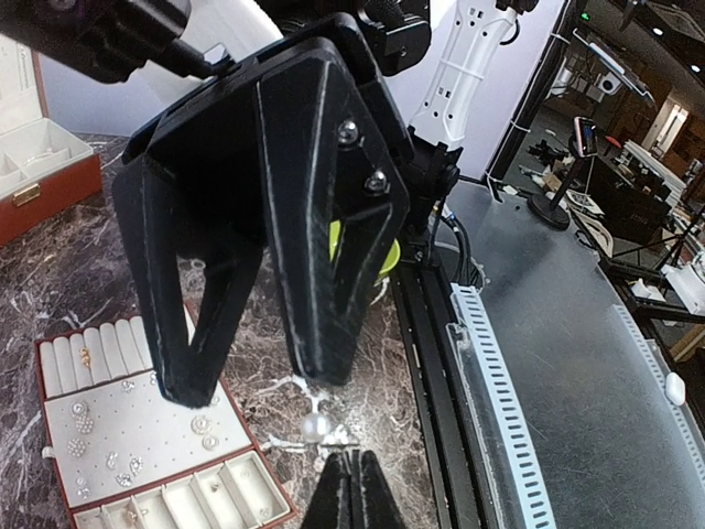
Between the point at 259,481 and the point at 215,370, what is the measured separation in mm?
196

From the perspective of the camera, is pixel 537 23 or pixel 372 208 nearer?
pixel 372 208

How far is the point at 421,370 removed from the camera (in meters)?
0.379

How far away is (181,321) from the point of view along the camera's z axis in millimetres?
99

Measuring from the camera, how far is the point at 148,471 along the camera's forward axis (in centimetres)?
21.5

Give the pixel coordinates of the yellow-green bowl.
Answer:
(388, 260)

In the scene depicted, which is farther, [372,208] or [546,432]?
[546,432]

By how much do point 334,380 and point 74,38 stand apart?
10.8cm

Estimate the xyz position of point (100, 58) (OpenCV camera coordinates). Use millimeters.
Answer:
(-65, -56, 77)

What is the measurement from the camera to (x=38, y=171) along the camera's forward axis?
39.2cm

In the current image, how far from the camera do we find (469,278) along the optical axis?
509 mm

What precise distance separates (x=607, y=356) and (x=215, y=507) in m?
0.548

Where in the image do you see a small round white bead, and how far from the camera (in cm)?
(314, 425), 30.1 cm

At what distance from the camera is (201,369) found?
101 mm

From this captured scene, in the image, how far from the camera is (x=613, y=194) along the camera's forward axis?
280.0 cm

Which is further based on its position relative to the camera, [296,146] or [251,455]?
[251,455]

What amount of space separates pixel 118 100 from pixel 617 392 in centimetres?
96.4

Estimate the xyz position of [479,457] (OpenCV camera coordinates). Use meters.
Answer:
(0.128, 0.181, 0.310)

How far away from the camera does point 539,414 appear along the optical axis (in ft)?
1.189
